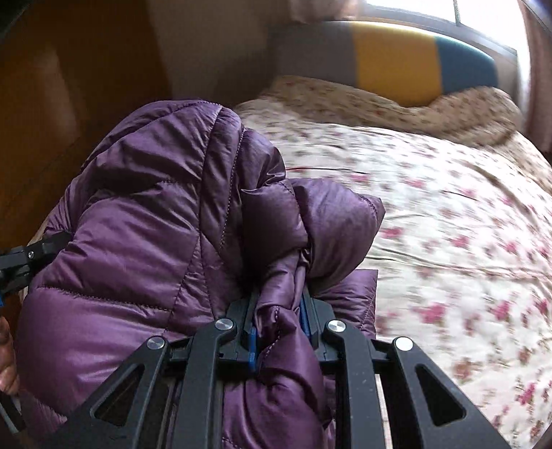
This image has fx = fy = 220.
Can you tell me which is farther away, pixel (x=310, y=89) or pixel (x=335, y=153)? Pixel (x=310, y=89).
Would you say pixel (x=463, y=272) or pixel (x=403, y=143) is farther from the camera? Pixel (x=403, y=143).
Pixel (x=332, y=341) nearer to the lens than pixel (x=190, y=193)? Yes.
